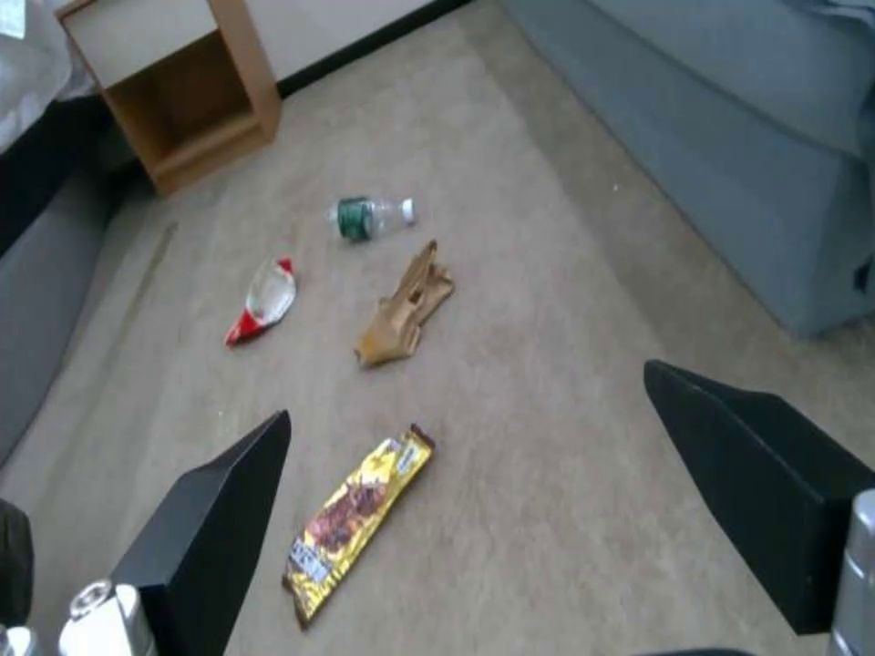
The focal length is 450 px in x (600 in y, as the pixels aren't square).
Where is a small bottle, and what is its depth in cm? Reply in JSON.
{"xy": [363, 220], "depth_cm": 84.2}
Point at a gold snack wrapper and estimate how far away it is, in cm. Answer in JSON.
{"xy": [335, 536], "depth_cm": 50.6}
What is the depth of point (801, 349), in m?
0.470
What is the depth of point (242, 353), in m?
0.790
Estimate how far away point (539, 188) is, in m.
0.794
